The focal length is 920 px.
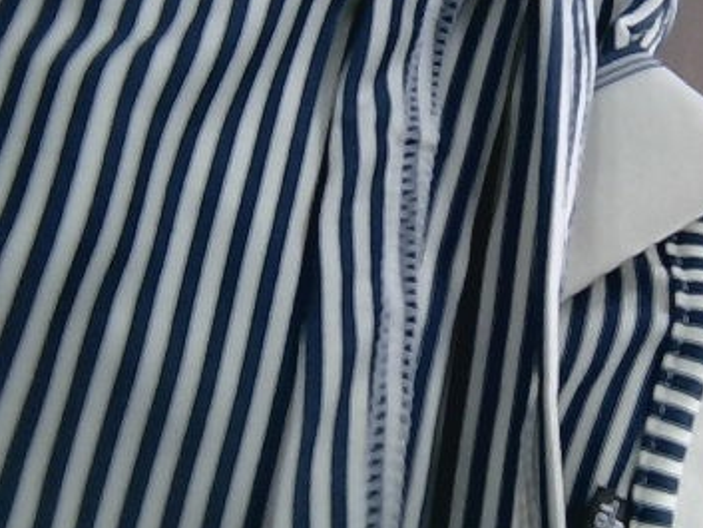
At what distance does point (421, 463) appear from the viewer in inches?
6.18

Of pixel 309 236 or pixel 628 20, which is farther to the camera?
pixel 628 20

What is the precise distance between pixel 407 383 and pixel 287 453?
0.024 metres

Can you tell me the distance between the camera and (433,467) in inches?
6.29

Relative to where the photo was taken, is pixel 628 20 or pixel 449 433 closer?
pixel 449 433

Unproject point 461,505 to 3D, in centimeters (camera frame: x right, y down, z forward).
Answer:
(1.9, 4.2, 15.7)

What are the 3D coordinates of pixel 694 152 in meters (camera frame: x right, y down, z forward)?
(0.070, -0.023, 0.183)

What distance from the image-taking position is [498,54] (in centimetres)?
18.3

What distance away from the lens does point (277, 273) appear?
0.160 m

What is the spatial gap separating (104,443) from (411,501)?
0.051 metres

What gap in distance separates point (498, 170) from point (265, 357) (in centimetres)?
5.7

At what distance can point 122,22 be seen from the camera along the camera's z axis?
0.535 ft

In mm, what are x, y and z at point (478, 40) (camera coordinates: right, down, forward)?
(25, -44, 184)

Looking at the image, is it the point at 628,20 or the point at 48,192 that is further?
the point at 628,20

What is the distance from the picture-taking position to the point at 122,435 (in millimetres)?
146

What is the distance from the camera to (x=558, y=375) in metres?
0.163

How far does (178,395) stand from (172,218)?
1.17 inches

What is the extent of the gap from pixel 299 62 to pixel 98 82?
36 millimetres

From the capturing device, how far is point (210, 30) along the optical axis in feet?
0.549

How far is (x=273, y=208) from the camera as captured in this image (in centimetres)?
16.3
